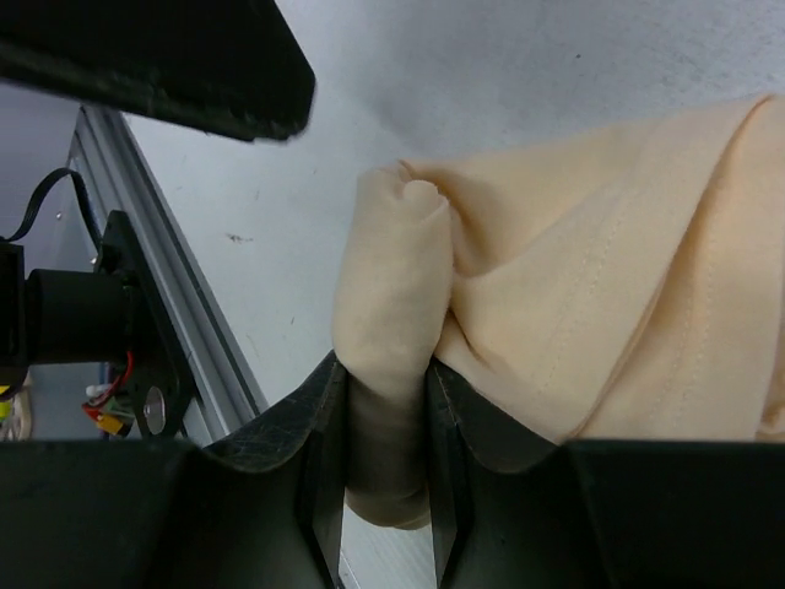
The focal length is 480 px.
Input: How should I move, left or right, to get my gripper in line with the pale peach cloth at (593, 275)?
a. left b. right
Output: b.
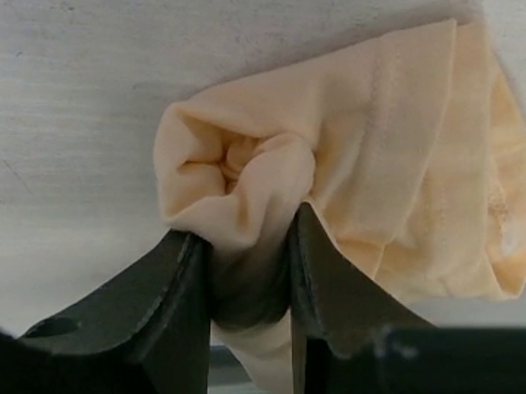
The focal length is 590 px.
Input: How should I move, left or right, to get my gripper in line with the pale peach cloth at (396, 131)?
a. right b. left
Output: a.
